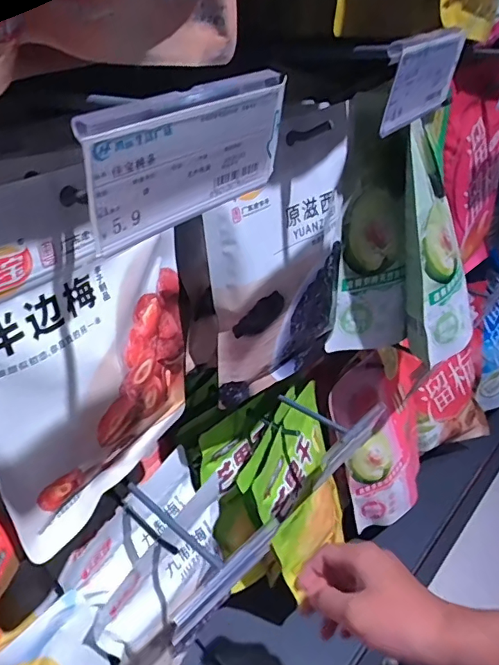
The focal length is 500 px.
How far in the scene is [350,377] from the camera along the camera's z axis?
2.012 ft

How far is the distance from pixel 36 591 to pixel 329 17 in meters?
0.51

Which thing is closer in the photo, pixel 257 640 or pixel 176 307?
pixel 176 307

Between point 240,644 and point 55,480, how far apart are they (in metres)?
0.45

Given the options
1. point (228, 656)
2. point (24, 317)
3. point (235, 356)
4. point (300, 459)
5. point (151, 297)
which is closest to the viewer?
point (24, 317)

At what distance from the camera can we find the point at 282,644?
608 millimetres

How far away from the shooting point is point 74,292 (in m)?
0.27

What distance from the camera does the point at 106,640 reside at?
1.317 ft

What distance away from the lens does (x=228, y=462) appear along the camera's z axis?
21.11 inches

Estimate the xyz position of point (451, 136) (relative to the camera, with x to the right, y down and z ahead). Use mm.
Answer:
(217, -211, 533)

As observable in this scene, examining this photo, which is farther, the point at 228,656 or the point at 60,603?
the point at 228,656

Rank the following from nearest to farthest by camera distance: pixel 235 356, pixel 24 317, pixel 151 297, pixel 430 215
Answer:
1. pixel 24 317
2. pixel 151 297
3. pixel 235 356
4. pixel 430 215

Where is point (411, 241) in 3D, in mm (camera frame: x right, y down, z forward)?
(145, -82, 444)

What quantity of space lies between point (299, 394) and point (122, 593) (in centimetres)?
27.3

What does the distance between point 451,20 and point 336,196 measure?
0.452 ft

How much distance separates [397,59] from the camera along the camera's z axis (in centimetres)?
23.3

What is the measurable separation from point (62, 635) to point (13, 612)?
2.19 inches

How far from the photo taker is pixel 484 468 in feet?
2.83

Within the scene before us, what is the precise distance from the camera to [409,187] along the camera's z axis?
0.41 meters

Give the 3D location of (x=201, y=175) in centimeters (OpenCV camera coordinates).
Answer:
(-1.7, -5.6, 17.5)

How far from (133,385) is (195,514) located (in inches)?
7.74

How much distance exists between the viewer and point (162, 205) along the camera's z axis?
0.17 meters
